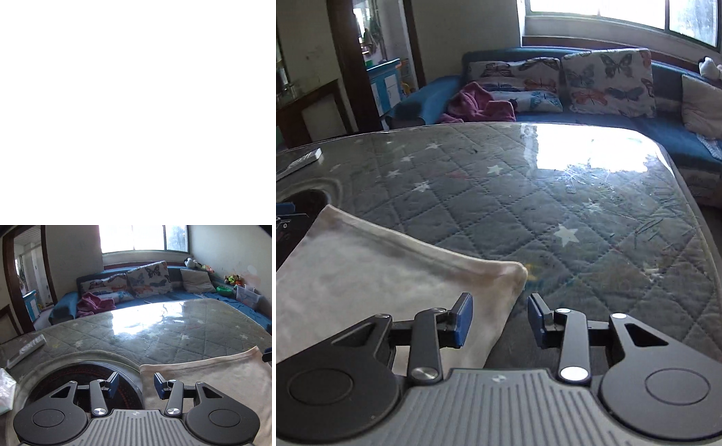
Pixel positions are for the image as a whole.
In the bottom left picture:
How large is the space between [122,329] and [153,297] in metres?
1.316

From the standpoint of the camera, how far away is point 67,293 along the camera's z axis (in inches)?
50.78

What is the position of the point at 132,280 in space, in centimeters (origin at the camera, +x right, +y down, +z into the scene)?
(-5.2, -84.4, 149.3)

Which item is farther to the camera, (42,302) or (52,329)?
(42,302)

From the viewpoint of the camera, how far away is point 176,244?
211.0 cm

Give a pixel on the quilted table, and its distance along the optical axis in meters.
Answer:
[170, 335], 0.272 meters

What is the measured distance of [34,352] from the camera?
257mm

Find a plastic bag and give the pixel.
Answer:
(5,388)

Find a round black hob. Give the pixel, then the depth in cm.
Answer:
(76,377), 19.8 cm

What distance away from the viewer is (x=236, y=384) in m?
0.156

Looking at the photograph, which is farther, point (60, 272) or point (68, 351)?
point (60, 272)

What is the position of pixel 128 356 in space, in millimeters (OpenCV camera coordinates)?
(-15, 22, 232)

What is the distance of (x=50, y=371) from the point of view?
0.208 metres

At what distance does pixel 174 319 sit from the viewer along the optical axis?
32.8cm

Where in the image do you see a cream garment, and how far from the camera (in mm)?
[212, 381], 170 mm

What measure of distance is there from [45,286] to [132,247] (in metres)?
2.918

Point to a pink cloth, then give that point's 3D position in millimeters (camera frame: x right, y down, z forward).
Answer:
(93, 304), at (-424, -392, 1147)

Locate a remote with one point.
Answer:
[25, 347]

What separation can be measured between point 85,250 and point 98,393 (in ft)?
6.237

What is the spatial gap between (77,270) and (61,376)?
5.772 feet

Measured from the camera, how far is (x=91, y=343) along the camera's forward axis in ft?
0.883

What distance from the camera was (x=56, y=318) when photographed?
0.891 m

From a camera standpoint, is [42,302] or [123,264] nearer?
[123,264]
